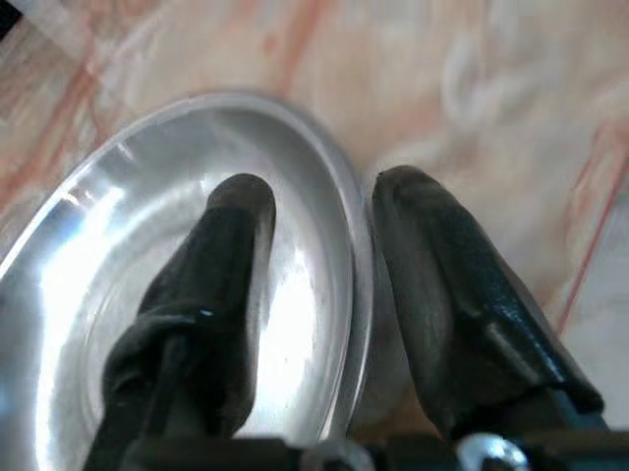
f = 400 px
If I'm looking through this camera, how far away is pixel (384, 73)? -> 18.1 cm
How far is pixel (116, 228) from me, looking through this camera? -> 20.2 cm
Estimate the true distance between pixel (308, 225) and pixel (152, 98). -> 22.1 cm
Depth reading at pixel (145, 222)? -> 19.8 cm
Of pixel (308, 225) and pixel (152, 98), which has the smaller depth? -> Pixel (308, 225)
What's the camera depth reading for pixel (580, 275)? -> 11.0 cm
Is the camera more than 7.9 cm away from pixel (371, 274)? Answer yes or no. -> Yes
